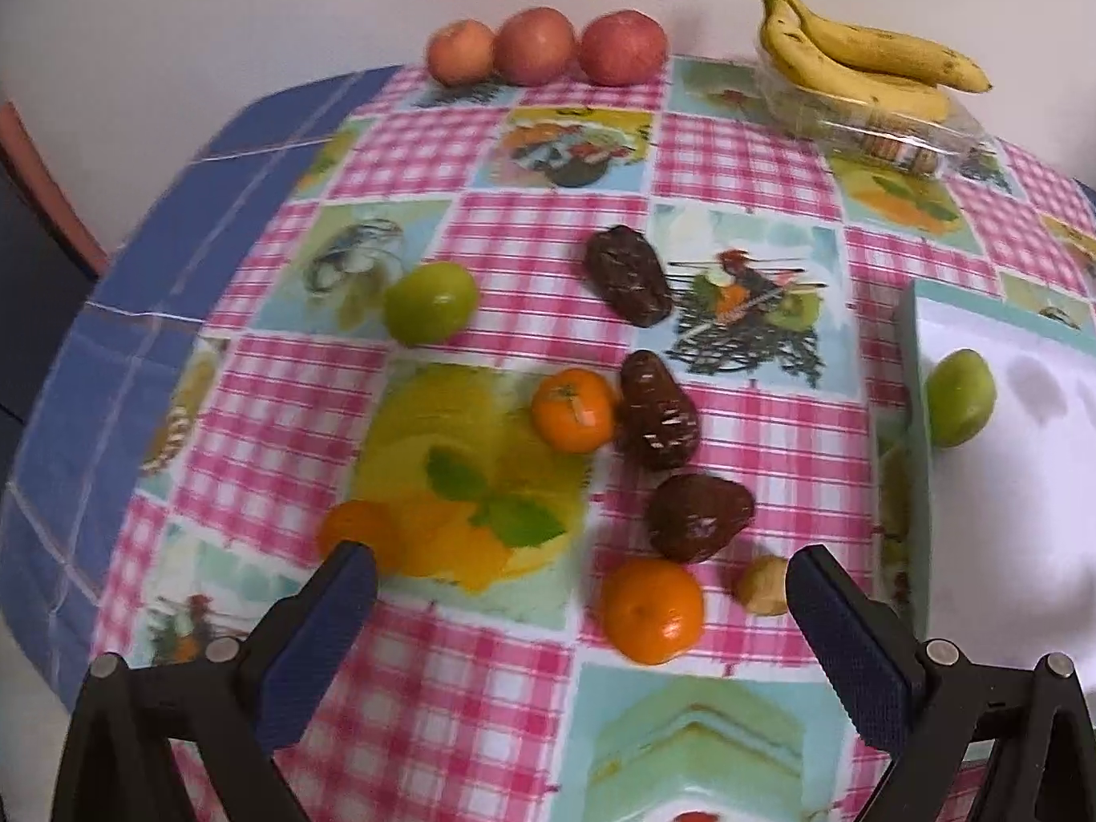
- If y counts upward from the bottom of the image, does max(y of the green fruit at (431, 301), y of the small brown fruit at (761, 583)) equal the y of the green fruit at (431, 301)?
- yes
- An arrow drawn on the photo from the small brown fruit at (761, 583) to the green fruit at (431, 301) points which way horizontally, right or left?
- left
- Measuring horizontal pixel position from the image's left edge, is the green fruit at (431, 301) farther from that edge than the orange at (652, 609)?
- no
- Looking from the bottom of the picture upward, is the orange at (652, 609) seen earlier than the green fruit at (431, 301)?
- yes
